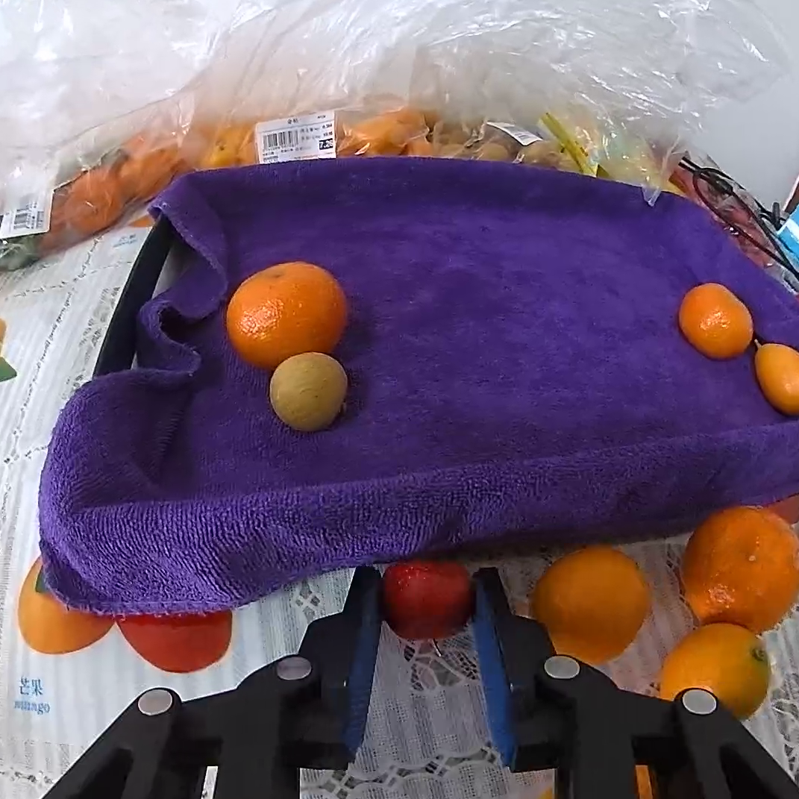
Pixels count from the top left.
Which way, left or right in the camera view, would the red fruit near column 426, row 597 need to slide to close the horizontal gap with the orange near column 745, row 557? -> right
Which way should I push the red fruit near column 426, row 597 to get it closer to the orange near column 745, row 557: left or right, from the camera's view? -> right
